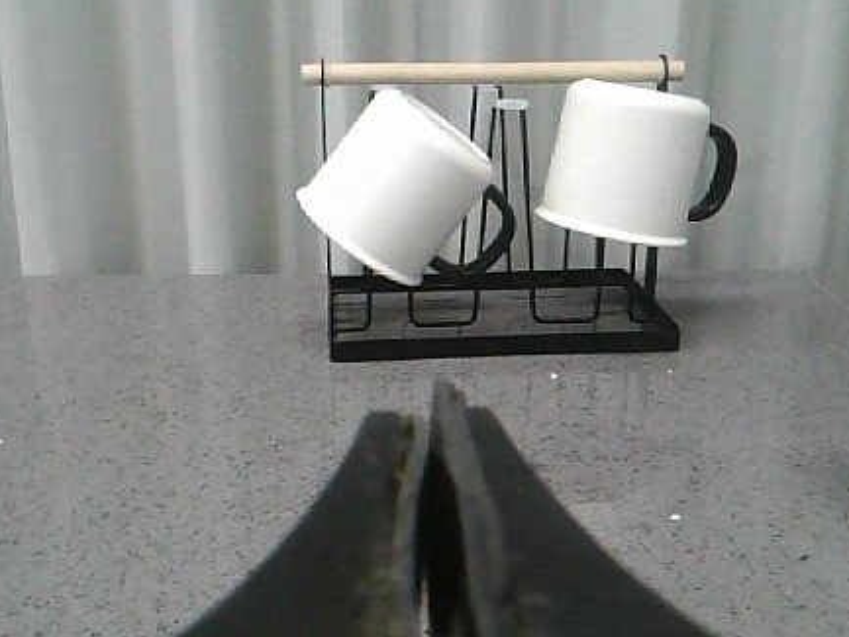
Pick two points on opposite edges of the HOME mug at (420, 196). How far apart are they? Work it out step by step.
Physical span ≈ 9.2 cm
Edges: (367, 263), (467, 140)
Span in the image = √((467 - 367)² + (263 - 140)²) = 159 px
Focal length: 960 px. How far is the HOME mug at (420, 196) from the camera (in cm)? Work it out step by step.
Depth = focal length · physical span / span in the image = 960 · 9.2 / 159 = 55.5 cm
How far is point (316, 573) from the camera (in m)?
0.076
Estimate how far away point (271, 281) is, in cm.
76.2
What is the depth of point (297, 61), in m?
0.746
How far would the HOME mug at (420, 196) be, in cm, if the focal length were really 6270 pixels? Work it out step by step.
Depth = focal length · physical span / span in the image = 6270 · 9.2 / 159 = 362.8 cm
